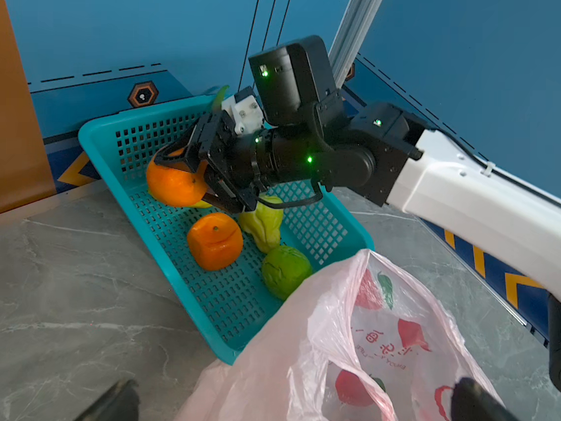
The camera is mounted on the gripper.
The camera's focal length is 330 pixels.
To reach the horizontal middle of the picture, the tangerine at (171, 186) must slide right.
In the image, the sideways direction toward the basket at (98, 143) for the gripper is left.
